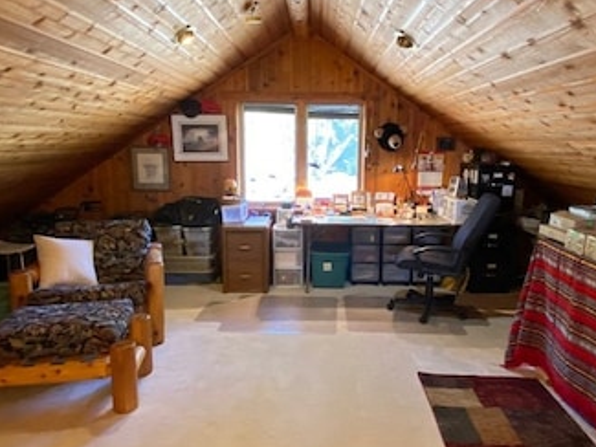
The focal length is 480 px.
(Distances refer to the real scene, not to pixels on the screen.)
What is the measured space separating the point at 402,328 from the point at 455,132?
223 centimetres

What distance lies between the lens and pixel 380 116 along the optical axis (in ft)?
16.0

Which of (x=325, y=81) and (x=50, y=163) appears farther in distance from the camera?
(x=325, y=81)

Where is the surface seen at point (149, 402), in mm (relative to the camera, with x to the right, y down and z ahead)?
(-797, 967, 2660)

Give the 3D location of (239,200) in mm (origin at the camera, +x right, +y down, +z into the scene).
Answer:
(-571, -235, 4834)

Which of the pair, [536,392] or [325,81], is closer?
[536,392]

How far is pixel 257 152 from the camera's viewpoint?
202 inches

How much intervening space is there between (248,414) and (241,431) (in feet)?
0.46

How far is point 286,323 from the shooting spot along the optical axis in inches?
148

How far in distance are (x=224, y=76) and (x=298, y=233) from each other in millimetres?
1764

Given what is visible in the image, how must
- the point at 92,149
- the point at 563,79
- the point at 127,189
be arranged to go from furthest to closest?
the point at 127,189, the point at 92,149, the point at 563,79

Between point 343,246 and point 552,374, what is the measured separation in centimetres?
256

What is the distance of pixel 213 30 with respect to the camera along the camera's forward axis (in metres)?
3.12

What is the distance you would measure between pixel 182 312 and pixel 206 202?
4.04 ft

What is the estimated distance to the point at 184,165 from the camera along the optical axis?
5.09m

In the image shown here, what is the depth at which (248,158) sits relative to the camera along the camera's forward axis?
16.9 ft

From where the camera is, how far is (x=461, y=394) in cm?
269

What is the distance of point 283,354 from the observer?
320 centimetres

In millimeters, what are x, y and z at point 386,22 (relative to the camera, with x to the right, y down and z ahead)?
(537, -1209, 2848)

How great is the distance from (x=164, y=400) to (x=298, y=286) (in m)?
2.15

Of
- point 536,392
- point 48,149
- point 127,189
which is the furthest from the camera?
point 127,189

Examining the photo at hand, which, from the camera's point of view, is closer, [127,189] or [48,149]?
[48,149]

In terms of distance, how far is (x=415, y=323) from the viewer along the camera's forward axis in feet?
12.3
